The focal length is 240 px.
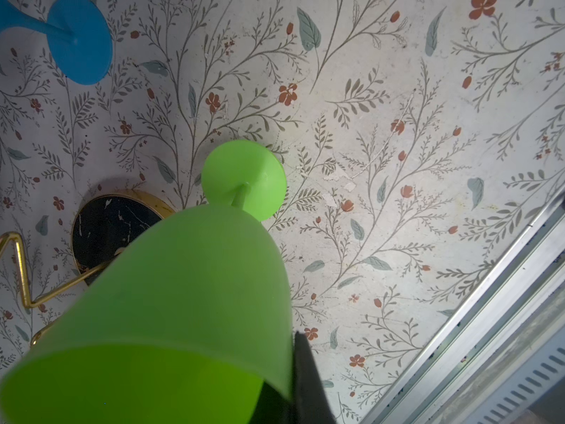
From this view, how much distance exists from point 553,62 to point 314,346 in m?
0.34

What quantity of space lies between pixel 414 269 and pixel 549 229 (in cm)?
12.1

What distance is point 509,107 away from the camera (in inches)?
7.55

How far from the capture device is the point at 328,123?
0.22 m

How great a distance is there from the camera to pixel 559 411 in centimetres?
25.2

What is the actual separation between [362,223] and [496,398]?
0.25 meters

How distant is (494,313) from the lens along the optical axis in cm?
24.1

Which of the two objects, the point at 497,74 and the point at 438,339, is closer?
the point at 497,74

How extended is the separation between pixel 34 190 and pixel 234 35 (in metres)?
0.31

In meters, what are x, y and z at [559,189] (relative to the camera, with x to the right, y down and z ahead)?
(0.244, -0.018, 0.200)

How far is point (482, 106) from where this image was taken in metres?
0.20

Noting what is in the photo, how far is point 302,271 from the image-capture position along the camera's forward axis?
269mm

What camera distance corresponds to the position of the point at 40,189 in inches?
12.24

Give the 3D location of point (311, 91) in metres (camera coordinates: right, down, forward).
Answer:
(0.028, -0.104, 0.219)

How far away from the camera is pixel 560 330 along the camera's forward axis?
0.754ft

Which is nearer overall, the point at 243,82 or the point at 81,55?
the point at 243,82

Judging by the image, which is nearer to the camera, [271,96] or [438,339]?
[271,96]
